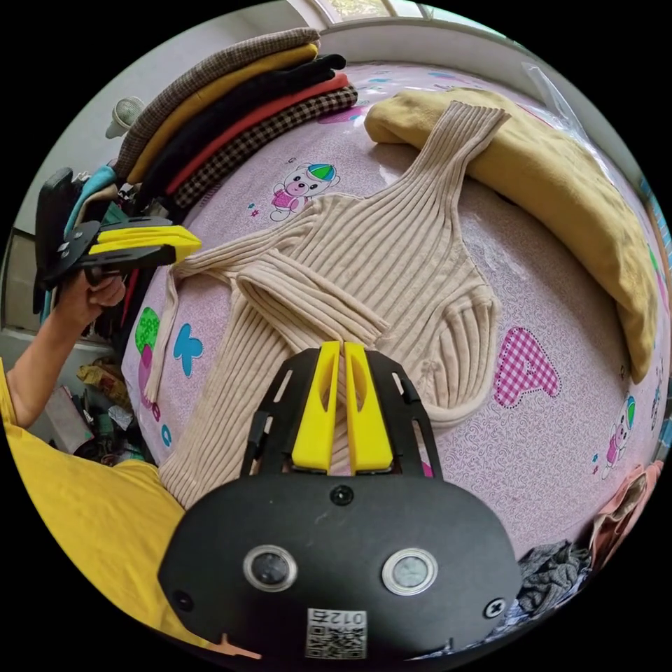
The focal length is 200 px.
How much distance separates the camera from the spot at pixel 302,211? 22.7 centimetres
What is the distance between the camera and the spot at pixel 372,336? 16.5 centimetres
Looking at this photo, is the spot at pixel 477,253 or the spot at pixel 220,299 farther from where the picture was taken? the spot at pixel 220,299
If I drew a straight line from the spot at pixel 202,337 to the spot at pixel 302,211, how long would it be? 24.2 centimetres
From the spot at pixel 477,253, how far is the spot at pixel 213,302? 37.1 centimetres
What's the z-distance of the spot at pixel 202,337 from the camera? 27.3 centimetres
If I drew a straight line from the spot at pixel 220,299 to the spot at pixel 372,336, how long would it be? 24.2 centimetres
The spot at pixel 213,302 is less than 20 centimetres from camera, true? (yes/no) no
